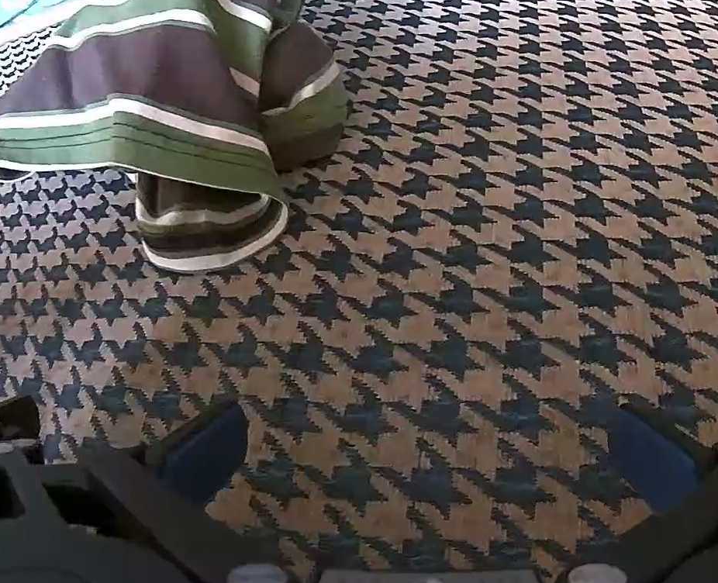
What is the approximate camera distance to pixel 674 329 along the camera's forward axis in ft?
0.553

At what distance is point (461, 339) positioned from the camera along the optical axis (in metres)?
0.187

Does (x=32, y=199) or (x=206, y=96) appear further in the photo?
(x=32, y=199)

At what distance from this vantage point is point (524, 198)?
22.3 cm

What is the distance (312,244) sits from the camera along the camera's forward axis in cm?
23.1

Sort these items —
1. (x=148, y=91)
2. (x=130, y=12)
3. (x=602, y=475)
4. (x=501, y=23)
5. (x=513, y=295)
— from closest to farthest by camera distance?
(x=602, y=475)
(x=513, y=295)
(x=148, y=91)
(x=130, y=12)
(x=501, y=23)

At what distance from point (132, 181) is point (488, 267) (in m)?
0.204

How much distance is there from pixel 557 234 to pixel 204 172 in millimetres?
139

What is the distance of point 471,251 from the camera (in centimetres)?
21.1

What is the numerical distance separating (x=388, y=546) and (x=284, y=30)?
22.6 centimetres

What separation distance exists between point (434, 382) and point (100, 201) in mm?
216

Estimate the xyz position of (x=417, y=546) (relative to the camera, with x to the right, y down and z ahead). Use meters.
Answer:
(0.015, 0.071, 0.149)

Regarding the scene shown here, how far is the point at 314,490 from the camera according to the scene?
0.168 metres

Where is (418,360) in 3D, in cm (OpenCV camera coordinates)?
(1.9, 2.3, 18.6)

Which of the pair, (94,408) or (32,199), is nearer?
(94,408)

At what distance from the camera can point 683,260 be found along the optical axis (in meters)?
0.184

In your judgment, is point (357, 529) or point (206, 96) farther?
point (206, 96)

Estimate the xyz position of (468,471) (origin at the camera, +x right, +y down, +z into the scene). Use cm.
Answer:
(3.1, 5.2, 16.0)

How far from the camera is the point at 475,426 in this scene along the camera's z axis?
0.168 meters

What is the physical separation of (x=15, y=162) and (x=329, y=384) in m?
0.220

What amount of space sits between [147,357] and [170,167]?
0.075 m

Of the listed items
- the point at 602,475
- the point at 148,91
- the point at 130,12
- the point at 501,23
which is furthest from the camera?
the point at 501,23

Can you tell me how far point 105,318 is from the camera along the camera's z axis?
233 mm
